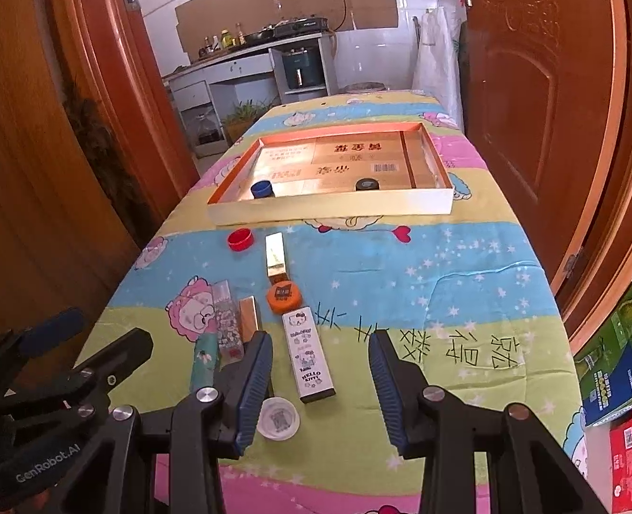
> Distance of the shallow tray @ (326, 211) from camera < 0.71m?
Yes.
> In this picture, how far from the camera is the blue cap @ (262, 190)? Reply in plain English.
In camera coordinates, the blue cap @ (262, 190) has a depth of 0.399m.
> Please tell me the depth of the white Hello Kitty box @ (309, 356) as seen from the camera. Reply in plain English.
Judging by eye, the white Hello Kitty box @ (309, 356) is 0.205m from the camera.
